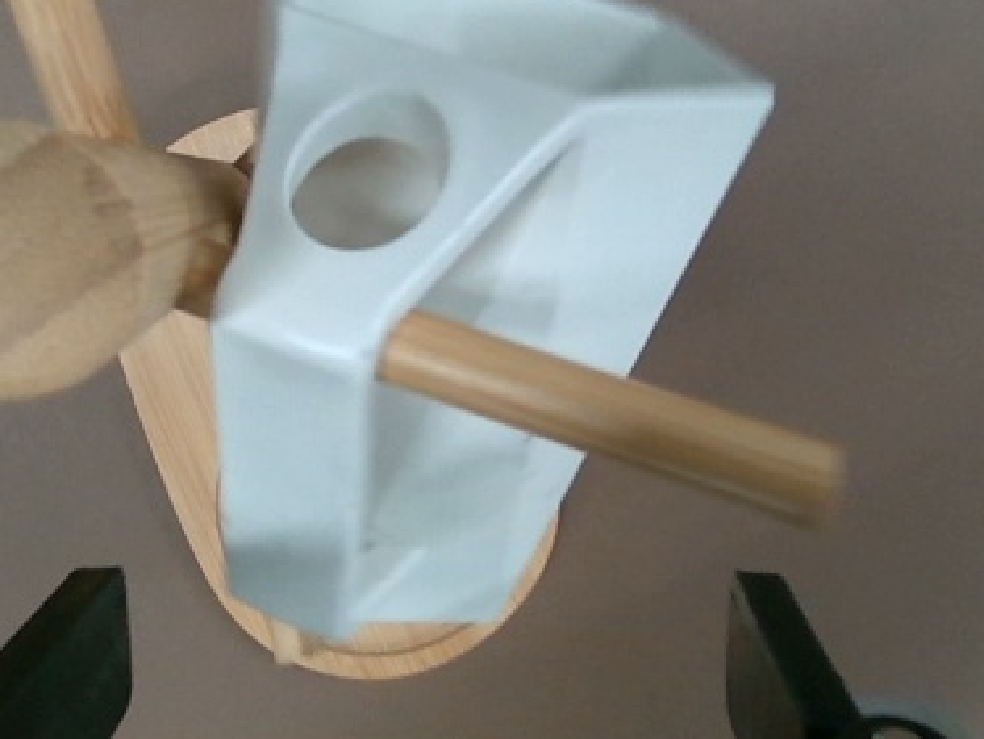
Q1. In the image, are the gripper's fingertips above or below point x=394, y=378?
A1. Below

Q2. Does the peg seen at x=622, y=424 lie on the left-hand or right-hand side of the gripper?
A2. Right

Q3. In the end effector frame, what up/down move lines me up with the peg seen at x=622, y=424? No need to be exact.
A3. 48 mm up

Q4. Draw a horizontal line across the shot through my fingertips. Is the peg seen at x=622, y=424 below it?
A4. No

